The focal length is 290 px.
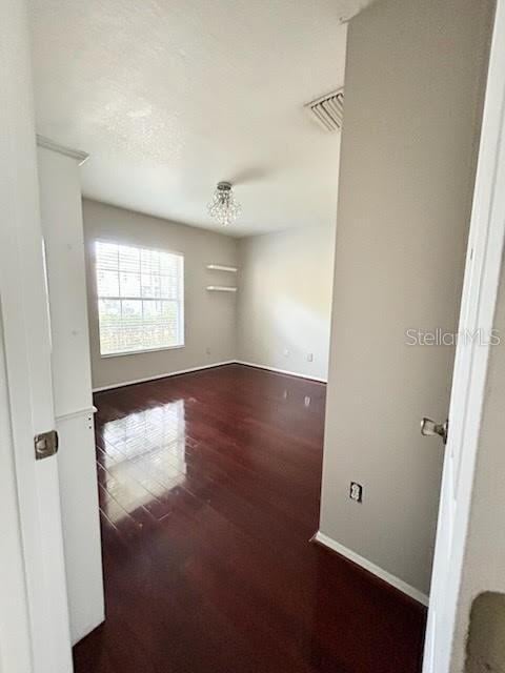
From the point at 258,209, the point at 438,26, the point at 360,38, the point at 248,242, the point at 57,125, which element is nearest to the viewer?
the point at 438,26

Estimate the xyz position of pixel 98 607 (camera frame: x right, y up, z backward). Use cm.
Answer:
(-61, -107, -113)

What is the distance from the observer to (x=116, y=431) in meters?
2.86

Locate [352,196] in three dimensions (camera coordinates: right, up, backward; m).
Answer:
(0.46, 0.64, -1.32)

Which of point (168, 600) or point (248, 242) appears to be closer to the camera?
point (168, 600)

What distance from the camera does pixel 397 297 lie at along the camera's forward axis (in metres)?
1.23

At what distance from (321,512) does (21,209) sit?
180 centimetres

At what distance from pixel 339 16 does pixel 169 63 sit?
0.86 metres

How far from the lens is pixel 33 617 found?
679mm

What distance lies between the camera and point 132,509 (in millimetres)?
1801

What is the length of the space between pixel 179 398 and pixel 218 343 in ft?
6.49

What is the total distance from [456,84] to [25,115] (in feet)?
4.45

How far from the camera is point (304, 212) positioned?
4.11m

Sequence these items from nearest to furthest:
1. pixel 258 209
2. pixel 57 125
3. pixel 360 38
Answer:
pixel 360 38 → pixel 57 125 → pixel 258 209

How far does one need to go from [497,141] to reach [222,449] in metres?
2.55

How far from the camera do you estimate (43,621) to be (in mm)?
703

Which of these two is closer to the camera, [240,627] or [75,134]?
[240,627]

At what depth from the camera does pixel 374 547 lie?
1.40 metres

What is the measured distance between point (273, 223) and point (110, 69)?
3.32 meters

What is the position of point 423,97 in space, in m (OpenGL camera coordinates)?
(0.66, 0.92, -1.11)

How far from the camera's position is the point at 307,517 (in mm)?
1747

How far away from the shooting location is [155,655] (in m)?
1.06

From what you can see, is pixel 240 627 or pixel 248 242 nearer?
pixel 240 627
